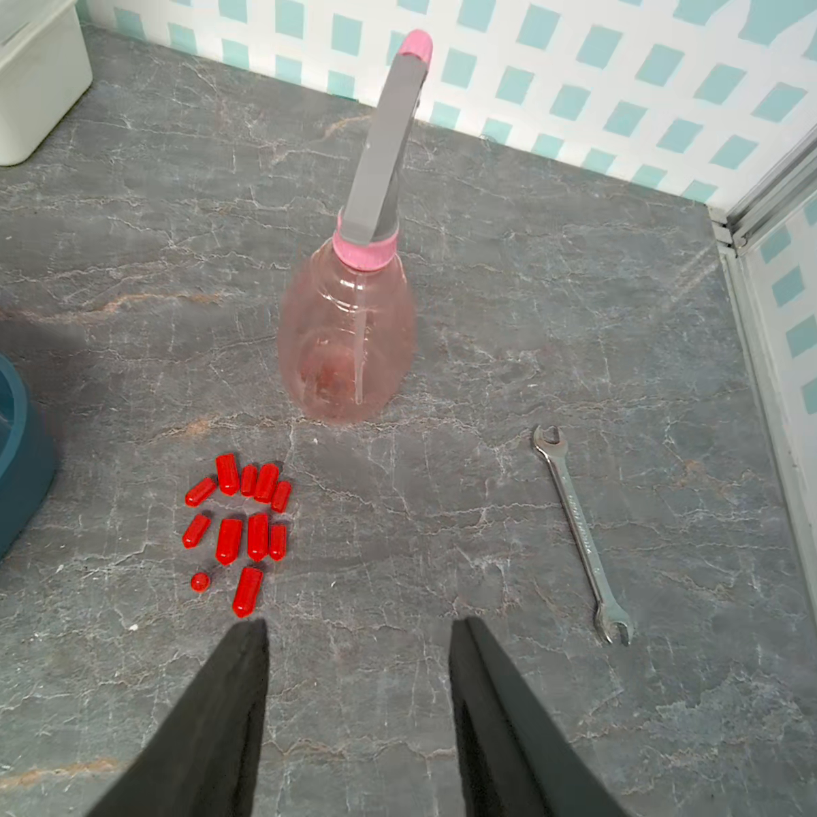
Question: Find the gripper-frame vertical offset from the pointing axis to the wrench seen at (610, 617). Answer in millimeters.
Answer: Shift 154 mm down.

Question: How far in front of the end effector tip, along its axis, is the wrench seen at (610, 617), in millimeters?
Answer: 136 mm along the approach axis.

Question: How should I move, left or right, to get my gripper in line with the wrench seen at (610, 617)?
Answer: Right for the wrench seen at (610, 617).

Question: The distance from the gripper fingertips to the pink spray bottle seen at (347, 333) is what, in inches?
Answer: Approximately 6.9 in.

